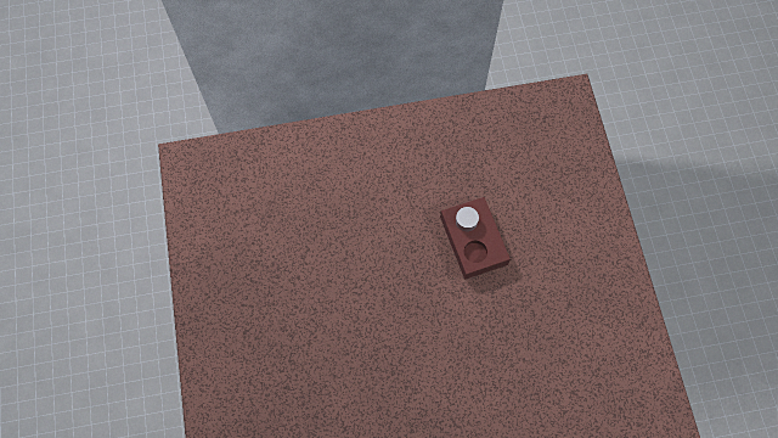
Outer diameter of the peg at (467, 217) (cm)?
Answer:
2.4
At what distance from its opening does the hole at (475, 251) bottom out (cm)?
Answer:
0.9
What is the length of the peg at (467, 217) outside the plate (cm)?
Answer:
1.2
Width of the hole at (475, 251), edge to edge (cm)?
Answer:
2.6
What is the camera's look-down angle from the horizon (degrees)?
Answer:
69
